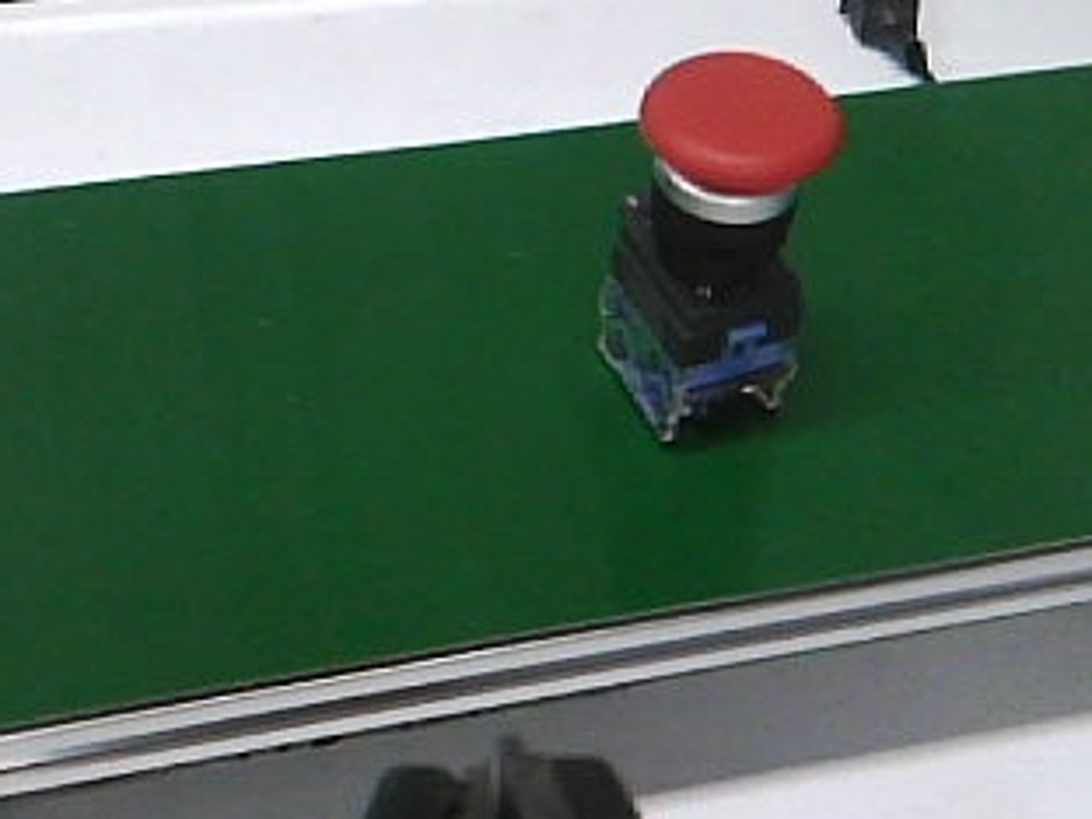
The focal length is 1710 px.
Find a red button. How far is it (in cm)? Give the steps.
Location: (743, 124)
Opposite edges: (642, 124), (841, 124)
Span in the image = 841 - 642 = 199 px
Actual span ~ 3.6 cm
Distance from the camera = focal length * actual span / span in the image = 1710 * 3.6 / 199 = 30.9 cm
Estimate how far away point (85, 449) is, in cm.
36.0
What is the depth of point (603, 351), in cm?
38.0
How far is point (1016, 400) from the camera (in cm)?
37.8
